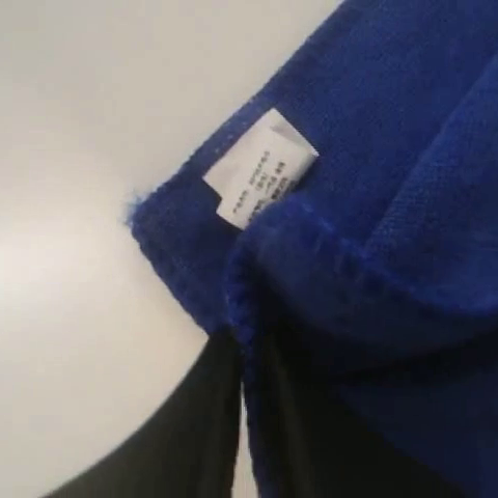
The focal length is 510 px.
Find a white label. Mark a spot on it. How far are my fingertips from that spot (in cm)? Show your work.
Where the fingertips would meet: at (250, 361), depth ≈ 12.0 cm
White label: at (261, 171), depth ≈ 13.0 cm
Forward = object depth − fingertip depth = 13.0 − 12.0 = 1.0 cm
Right of the fingertips ≈ 0.3 cm
Down from the fingertips ≈ -4.6 cm
Distance = √(forward² + right² + down²) = √(1.0² + 0.3² + (-4.6)²) = 4.7 cm
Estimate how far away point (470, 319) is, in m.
0.114
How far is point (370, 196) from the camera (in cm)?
12.5
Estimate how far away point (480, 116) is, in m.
0.118
